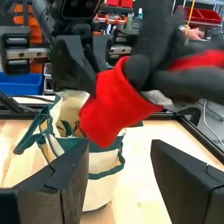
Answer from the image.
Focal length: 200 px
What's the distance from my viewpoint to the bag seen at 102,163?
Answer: 0.257 meters
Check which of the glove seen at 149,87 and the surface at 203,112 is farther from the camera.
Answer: the surface at 203,112
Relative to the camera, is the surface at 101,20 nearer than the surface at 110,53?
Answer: nope
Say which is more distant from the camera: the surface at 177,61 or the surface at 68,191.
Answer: the surface at 177,61
